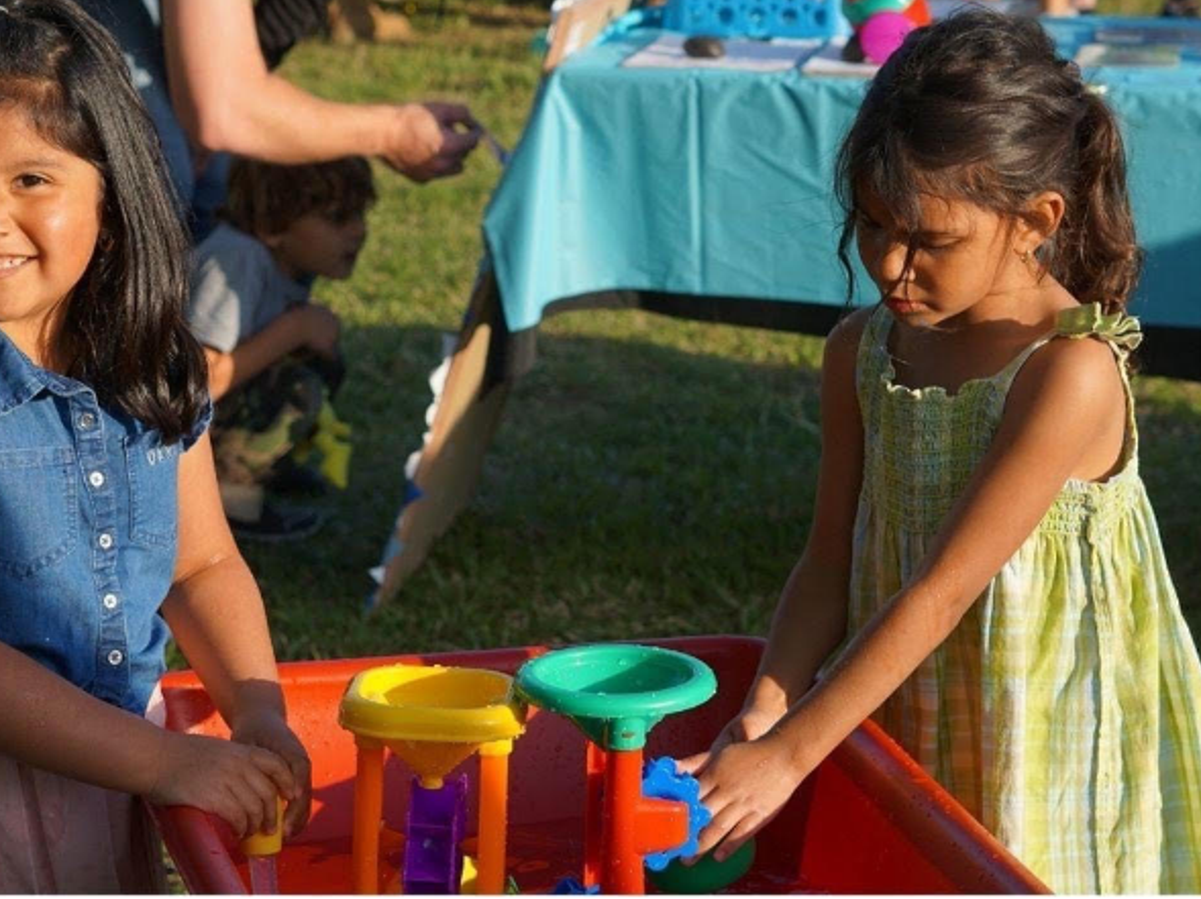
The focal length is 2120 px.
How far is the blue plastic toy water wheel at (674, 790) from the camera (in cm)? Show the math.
Edges: (661, 756), (664, 871)
Physical size ≈ 8.6 cm
Size in pixels = √((664 − 661)² + (871 − 756)²) = 115 px
Depth = focal length × physical size / size in pixels = 2120 × 8.6 / 115 = 158.5 cm
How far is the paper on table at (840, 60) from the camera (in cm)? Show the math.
Edges: (799, 65), (878, 67)
Physical size ≈ 12.3 cm
Size in pixels = √((878 − 799)² + (67 − 65)²) = 79 px
Depth = focal length × physical size / size in pixels = 2120 × 12.3 / 79 = 330.1 cm
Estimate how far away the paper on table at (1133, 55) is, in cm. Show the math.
Edges: (1077, 55), (1181, 55)
Physical size ≈ 16.7 cm
Size in pixels = 1181 − 1077 = 104 px
Depth = focal length × physical size / size in pixels = 2120 × 16.7 / 104 = 340.4 cm
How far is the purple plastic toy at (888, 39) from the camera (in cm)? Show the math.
Edges: (907, 15), (862, 61)
Physical size ≈ 10.2 cm
Size in pixels = √((907 − 862)² + (61 − 15)²) = 64 px
Depth = focal length × physical size / size in pixels = 2120 × 10.2 / 64 = 337.9 cm
